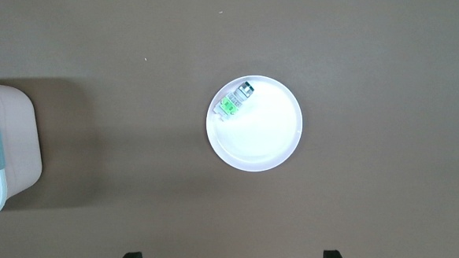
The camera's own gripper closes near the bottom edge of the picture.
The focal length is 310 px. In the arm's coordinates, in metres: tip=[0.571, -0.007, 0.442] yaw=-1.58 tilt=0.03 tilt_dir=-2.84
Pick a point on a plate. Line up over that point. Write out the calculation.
Plate: pixel (254, 141)
Spot straight below the gripper: (244, 144)
Error right in the image ~ 0.020 m
Error up in the image ~ 0.006 m
Image right, in the arm's axes = (cos(yaw), sin(yaw)) = (cos(-1.58), sin(-1.58)) = (-0.009, -1.000)
Image up, in the arm's axes = (-sin(yaw), cos(yaw)) = (1.000, -0.009)
Move = error right * image right + error up * image up = 0.020 * (-0.009, -1.000) + 0.006 * (1.000, -0.009) = (0.006, -0.020) m
Goal = tip + move = (0.571, -0.007) + (0.006, -0.020) = (0.577, -0.027) m
Length of the move = sqrt(0.006**2 + (-0.020)**2) = 0.021 m
Lined up before the move (within 0.02 m)? 0.021 >= 0.02, so no
